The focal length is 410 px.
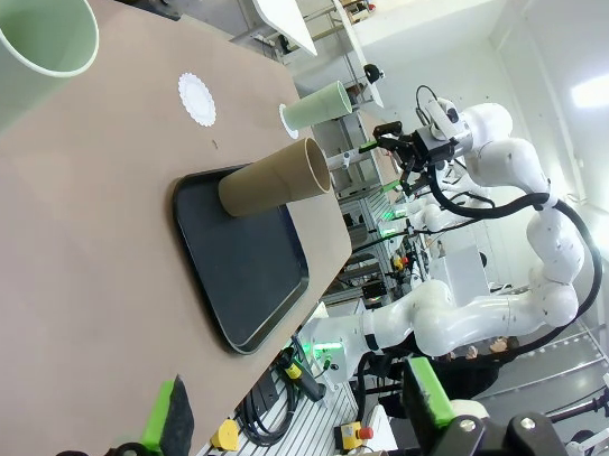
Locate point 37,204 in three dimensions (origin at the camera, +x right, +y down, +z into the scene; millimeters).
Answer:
(-242, -21, 313)

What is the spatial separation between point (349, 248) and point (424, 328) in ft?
1.135

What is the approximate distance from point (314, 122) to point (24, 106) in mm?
834

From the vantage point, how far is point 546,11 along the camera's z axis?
9.669ft

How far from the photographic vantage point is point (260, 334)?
23.47 inches

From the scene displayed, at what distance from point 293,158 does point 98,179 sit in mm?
261

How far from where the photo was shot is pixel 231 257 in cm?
59.7

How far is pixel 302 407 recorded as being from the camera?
935mm

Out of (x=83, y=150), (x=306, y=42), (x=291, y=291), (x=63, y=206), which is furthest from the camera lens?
(x=306, y=42)

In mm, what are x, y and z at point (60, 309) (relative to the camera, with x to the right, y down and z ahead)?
(-216, 72, 309)

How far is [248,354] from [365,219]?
2000 mm

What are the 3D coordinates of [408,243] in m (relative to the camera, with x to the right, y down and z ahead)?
(0.706, 0.106, 2.689)

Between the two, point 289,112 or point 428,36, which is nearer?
point 289,112

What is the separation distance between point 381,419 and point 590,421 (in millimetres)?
2545

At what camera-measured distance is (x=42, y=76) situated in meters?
0.182

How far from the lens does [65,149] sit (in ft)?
1.181

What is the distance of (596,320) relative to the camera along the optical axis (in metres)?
3.439

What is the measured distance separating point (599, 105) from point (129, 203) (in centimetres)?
362.5

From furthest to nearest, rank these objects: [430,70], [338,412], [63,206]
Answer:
[430,70] → [338,412] → [63,206]

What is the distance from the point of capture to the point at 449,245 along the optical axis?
3.123 meters

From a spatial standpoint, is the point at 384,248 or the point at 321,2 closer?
the point at 384,248

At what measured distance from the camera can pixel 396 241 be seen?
8.502 ft

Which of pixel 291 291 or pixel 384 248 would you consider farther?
pixel 384 248
